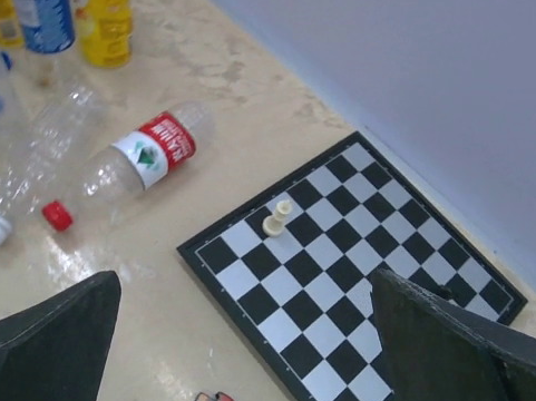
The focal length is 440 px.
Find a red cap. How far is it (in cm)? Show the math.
Location: (57, 215)
Opposite edges: (48, 204), (67, 228)
Apparent span = √((67 − 48)² + (228 − 204)²) = 31 px
True span ≈ 3.1 cm
Depth = focal length × true span / apparent span = 440 × 3.1 / 31 = 44.0 cm
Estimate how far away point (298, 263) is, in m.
0.509
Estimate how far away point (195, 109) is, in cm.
53.5
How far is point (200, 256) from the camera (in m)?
0.489
